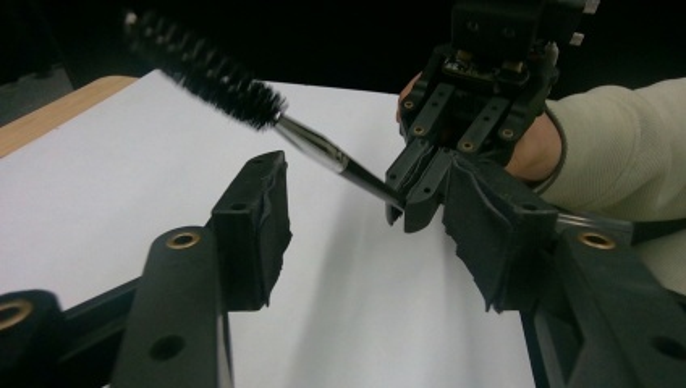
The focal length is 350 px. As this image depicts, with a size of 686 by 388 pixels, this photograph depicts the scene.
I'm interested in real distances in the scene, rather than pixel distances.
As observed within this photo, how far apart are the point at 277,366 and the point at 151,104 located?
1.339 feet

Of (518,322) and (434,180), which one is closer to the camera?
(434,180)

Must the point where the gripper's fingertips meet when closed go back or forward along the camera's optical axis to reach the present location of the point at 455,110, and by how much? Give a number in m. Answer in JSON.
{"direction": "forward", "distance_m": 0.104}

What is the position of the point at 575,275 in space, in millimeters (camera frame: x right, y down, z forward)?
(42, 15, 63)

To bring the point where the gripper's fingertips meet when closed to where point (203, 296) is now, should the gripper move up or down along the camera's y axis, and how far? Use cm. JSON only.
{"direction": "down", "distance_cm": 2.2}

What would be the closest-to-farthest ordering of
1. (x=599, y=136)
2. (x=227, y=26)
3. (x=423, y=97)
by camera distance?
(x=423, y=97) → (x=599, y=136) → (x=227, y=26)

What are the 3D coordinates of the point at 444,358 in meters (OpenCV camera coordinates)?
(0.063, 0.103, 0.219)

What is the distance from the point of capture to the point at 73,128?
414 millimetres

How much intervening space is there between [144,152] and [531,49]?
373 mm

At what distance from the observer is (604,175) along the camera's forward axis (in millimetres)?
276

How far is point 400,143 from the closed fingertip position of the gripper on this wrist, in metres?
0.320

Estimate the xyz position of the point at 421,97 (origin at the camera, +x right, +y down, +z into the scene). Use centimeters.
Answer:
(4.6, -5.6, 20.4)

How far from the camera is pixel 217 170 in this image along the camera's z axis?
363 mm

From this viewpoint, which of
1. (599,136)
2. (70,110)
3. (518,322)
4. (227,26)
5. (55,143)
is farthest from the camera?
(227,26)

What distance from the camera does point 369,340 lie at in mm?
226

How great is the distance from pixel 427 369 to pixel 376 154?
0.785ft

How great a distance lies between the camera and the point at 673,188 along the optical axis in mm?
294

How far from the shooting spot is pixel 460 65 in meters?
0.209

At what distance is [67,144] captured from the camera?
1.270 ft

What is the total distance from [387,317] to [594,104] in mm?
227

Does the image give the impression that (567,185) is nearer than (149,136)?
Yes

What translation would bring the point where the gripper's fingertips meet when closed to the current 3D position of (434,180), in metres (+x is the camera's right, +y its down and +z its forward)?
(0.038, -0.002, 0.055)

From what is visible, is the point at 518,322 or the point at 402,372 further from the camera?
the point at 518,322

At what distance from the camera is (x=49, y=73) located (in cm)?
217.2

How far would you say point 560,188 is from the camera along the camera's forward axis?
0.270 m

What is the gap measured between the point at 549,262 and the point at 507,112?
0.142 meters

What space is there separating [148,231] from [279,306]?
0.448 ft
